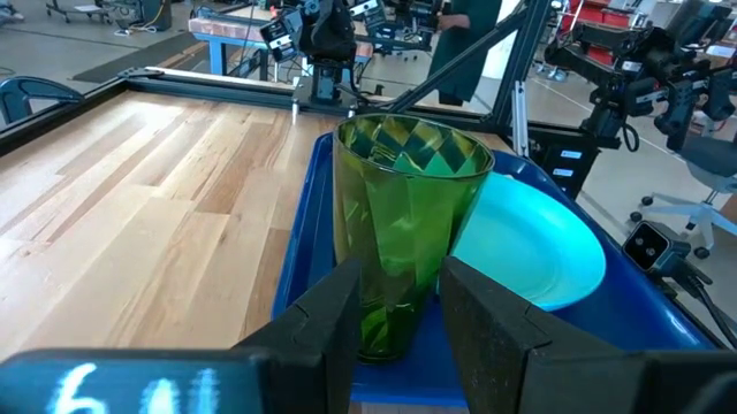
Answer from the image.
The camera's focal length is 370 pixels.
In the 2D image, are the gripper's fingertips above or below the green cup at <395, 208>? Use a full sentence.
In the 2D image, the gripper's fingertips are below the green cup at <395, 208>.
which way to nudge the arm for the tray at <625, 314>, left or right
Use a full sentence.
To grasp the tray at <625, 314>, the jaws have to slide right.
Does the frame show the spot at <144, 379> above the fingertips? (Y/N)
N.
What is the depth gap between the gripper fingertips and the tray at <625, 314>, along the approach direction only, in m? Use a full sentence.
Looking down the gripper's axis, the fingertips are behind the tray at <625, 314> by 0.203 m.
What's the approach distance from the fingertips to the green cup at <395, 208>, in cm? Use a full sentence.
The forward offset of the green cup at <395, 208> from the gripper's fingertips along the gripper's axis is 8.3 cm.
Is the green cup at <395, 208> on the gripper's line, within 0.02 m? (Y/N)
Y
